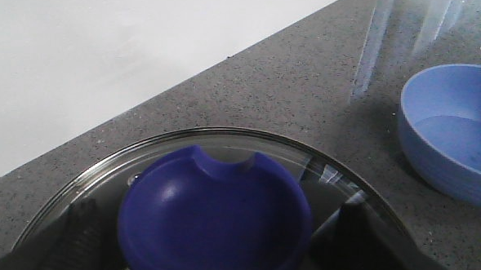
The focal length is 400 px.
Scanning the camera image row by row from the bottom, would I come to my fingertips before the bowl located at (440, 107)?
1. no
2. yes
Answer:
2. yes
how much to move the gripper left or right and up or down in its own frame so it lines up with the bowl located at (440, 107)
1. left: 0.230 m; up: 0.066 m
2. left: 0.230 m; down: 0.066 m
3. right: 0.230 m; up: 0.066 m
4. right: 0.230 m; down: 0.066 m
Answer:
4. right: 0.230 m; down: 0.066 m
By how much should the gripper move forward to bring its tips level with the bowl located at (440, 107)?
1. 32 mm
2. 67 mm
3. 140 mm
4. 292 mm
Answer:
4. 292 mm
